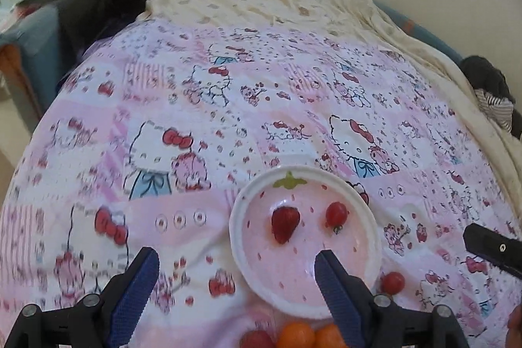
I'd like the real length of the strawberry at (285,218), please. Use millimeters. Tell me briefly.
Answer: About 43 millimeters, I think.
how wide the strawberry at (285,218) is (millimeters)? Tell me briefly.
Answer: 30 millimeters or so.
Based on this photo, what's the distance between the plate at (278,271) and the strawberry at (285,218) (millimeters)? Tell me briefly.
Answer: About 62 millimeters.
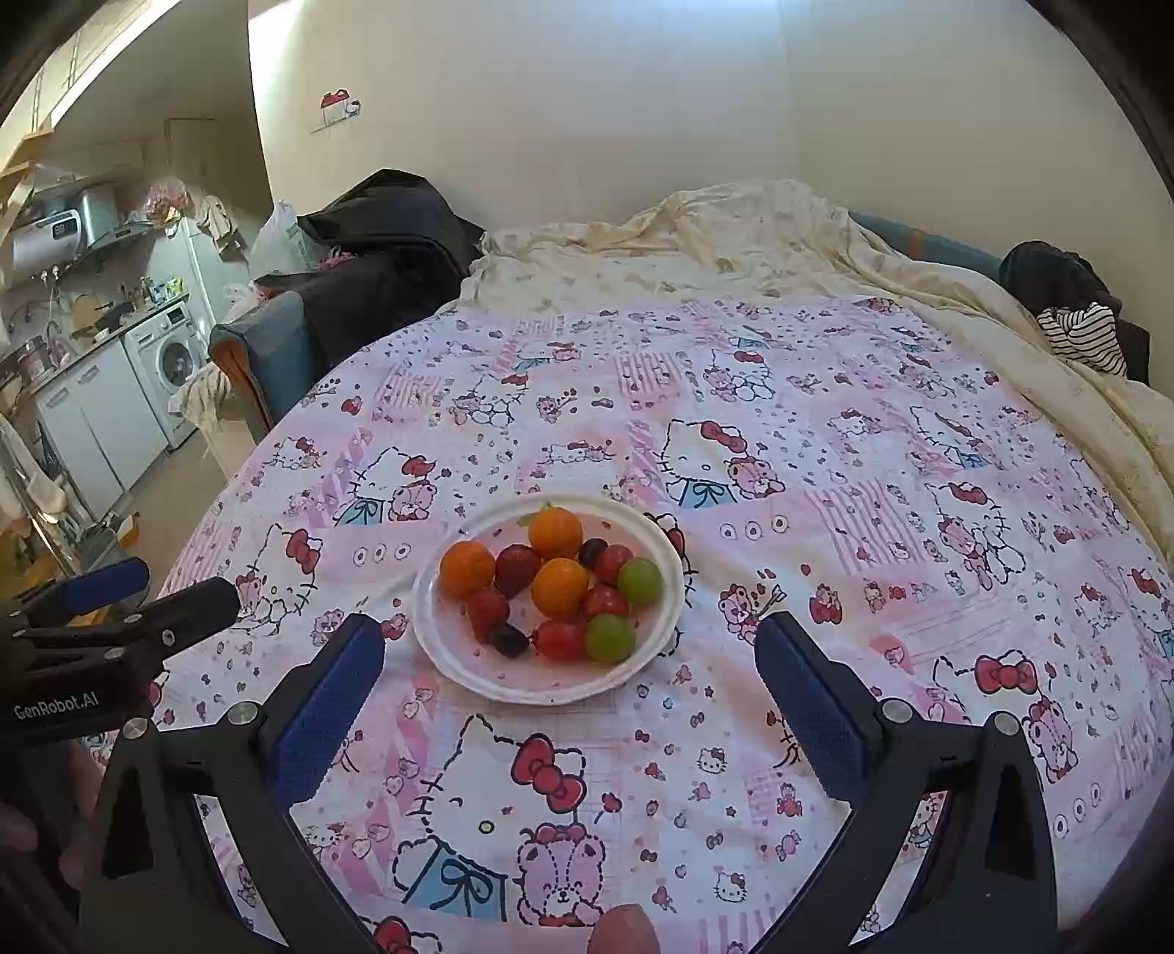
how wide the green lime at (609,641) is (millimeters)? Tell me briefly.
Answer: 32 millimeters or so.
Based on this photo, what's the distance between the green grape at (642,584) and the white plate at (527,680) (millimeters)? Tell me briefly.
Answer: About 102 millimeters.
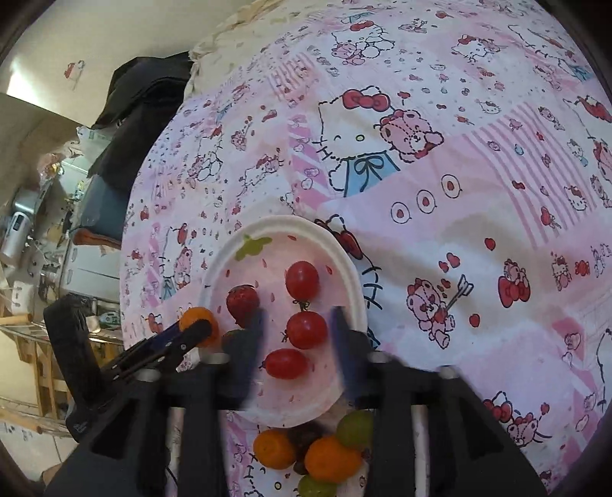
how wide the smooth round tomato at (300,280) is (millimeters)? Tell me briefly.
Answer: 28 millimeters or so.
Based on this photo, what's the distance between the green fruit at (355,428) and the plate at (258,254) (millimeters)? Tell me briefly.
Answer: About 193 millimeters.
